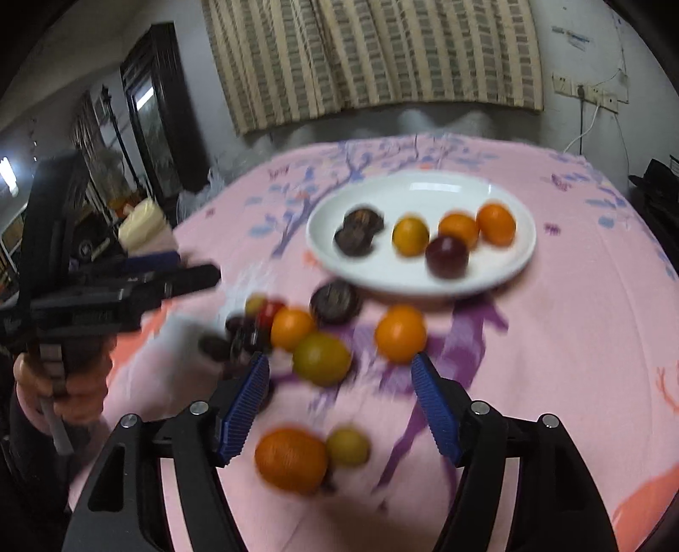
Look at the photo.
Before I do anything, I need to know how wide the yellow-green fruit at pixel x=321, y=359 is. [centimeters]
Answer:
4.0 cm.
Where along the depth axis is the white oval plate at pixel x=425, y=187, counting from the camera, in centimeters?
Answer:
34.6 cm.
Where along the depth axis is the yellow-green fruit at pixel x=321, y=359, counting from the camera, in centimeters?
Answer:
16.7 cm.
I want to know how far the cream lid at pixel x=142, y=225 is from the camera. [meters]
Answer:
0.281 m.
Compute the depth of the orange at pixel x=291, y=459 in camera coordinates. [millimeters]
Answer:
116 mm.
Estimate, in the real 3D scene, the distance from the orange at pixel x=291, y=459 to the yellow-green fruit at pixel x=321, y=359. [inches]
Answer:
2.7 in.
